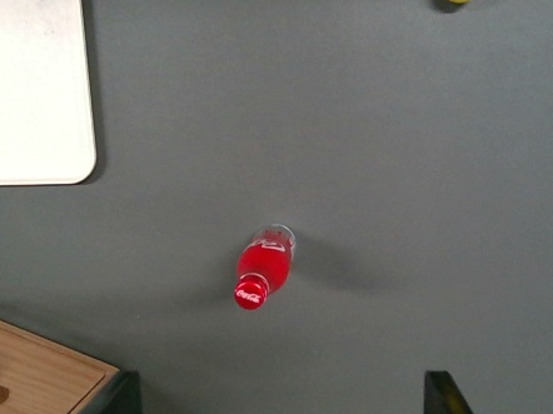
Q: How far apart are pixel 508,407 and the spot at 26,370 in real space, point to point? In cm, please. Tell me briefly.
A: About 60.1 centimeters, straight-line.
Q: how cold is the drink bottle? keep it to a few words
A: can't tell from a photo
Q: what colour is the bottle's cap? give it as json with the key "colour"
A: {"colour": "red"}
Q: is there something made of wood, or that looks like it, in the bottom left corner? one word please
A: yes
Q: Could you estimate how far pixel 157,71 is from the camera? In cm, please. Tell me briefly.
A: About 58.3 centimeters.
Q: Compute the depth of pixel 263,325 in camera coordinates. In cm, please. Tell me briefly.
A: Looks like 61.6 centimeters.
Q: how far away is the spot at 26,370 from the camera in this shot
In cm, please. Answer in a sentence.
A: I'd estimate 57.7 centimeters.
